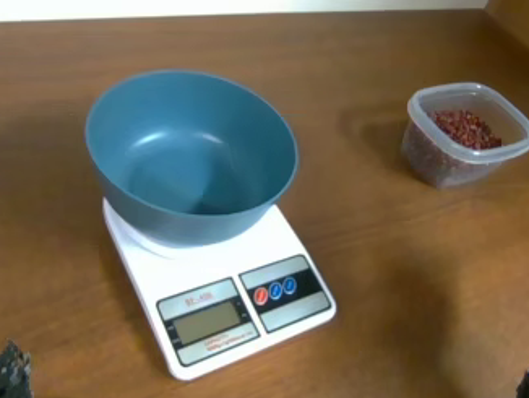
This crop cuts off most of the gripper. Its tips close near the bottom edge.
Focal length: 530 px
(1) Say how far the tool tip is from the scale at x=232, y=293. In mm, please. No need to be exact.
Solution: 340 mm.
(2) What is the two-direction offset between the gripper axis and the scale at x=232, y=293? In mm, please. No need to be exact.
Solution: Left by 40 mm, down by 184 mm.
